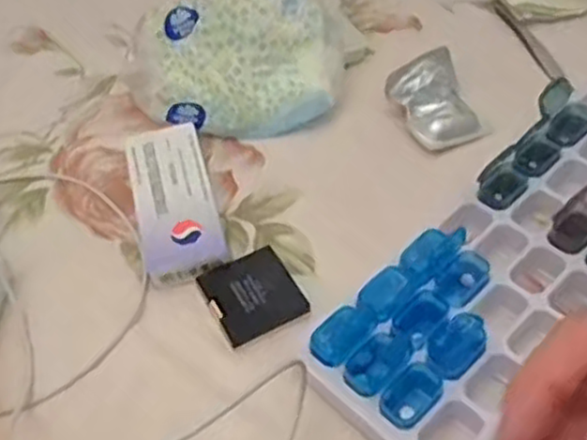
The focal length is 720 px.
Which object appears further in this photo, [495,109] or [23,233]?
[495,109]

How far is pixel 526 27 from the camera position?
54.1 cm

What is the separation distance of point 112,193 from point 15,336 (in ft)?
0.363

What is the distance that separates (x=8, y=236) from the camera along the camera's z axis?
0.428 metres

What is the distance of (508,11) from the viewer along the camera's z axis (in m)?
0.547

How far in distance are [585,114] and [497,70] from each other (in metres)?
0.083

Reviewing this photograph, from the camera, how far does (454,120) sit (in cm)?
46.9

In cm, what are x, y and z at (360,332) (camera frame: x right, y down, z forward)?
(3.3, 5.6, 36.1)

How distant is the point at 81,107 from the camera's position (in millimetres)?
509

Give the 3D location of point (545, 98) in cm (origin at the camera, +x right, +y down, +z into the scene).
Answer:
(15.4, -7.5, 44.9)

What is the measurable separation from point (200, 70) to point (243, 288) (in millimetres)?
171

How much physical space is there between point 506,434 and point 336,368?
14.0 cm

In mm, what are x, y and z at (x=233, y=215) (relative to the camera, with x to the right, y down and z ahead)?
(-36, -3, 438)

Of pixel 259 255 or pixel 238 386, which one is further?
pixel 259 255

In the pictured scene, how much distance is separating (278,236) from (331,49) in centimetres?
14.8

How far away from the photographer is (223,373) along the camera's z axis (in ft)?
1.211

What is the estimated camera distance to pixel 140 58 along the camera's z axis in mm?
508

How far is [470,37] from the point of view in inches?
21.28

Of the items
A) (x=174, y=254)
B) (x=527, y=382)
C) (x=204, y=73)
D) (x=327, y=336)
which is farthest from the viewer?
(x=204, y=73)

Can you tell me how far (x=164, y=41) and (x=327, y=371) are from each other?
0.275 m

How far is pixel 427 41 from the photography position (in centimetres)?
54.4

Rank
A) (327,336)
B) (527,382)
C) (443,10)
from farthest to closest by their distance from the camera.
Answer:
(443,10) → (327,336) → (527,382)

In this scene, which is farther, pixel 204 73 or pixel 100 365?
pixel 204 73
